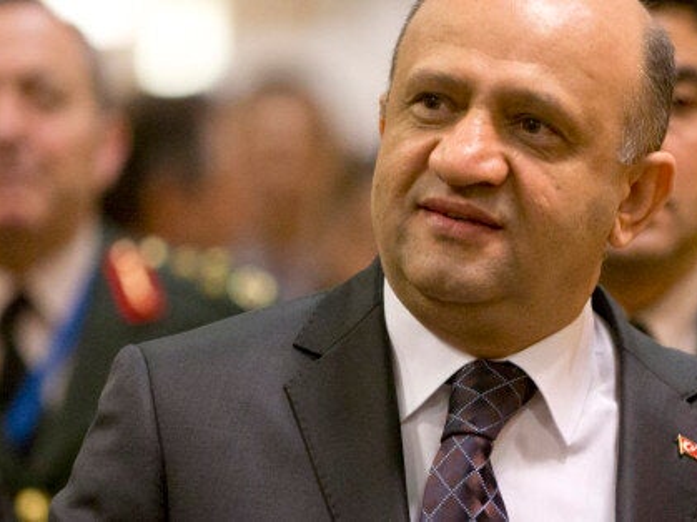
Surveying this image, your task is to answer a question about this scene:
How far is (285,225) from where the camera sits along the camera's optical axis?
828 centimetres

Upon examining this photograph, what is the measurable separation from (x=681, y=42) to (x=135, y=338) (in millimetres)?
1340

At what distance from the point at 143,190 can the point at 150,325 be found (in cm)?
213

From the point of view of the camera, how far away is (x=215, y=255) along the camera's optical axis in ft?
21.3

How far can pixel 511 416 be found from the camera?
3.59m

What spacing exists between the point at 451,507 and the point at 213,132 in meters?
5.05

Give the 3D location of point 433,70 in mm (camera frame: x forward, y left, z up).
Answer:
(3462, -108, 242)

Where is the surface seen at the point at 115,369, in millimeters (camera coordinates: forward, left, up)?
(3443, 293, -137)

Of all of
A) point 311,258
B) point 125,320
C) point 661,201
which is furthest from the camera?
point 311,258

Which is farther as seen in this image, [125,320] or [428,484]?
[125,320]

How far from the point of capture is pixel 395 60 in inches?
147

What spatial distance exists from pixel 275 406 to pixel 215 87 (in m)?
7.50

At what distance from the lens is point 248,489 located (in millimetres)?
3348

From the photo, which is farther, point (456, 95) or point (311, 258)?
point (311, 258)

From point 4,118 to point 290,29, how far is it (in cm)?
654

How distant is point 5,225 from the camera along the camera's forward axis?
5.67 metres

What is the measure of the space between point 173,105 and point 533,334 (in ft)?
16.6

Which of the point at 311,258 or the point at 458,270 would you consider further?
the point at 311,258

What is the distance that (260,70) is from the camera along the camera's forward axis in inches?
361

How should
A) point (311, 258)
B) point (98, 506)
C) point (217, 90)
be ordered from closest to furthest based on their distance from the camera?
point (98, 506), point (311, 258), point (217, 90)

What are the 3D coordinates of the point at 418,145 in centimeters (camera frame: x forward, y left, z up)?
(348, -9, 15)

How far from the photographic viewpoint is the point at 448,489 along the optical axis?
3383mm

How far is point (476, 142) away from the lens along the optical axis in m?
3.39
